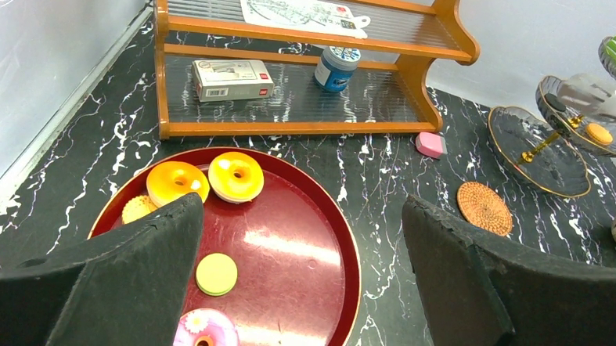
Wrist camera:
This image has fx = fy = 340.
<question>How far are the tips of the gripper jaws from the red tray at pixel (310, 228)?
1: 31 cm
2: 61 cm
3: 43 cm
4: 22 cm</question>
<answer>1: 31 cm</answer>
